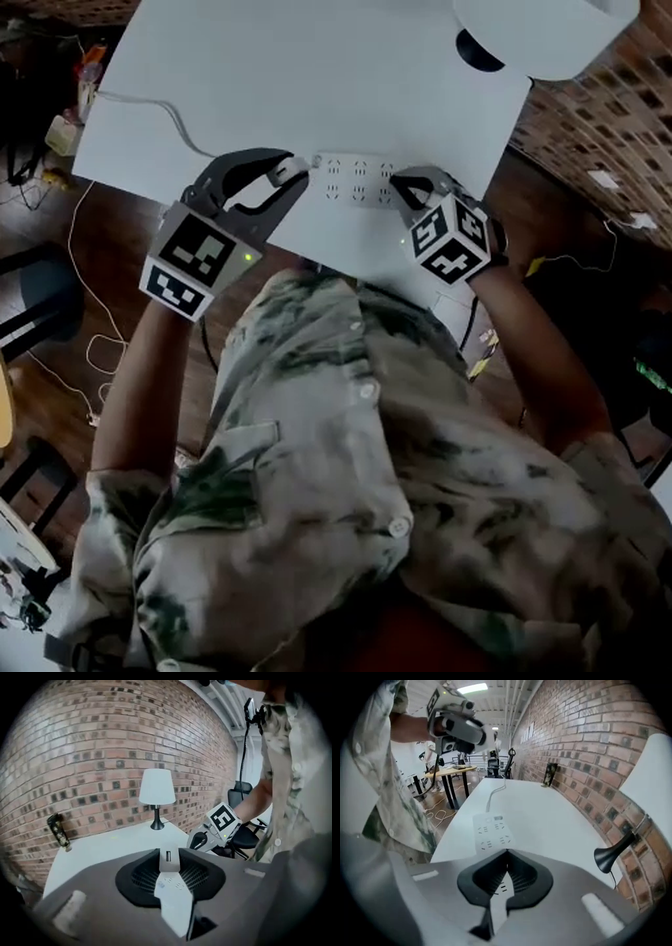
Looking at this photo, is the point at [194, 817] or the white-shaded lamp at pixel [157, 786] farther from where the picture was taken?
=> The point at [194, 817].
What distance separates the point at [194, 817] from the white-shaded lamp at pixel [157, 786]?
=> 727 mm.
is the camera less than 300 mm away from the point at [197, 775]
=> No.
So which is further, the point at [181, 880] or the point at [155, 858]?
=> The point at [181, 880].
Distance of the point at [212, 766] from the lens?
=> 867 mm.
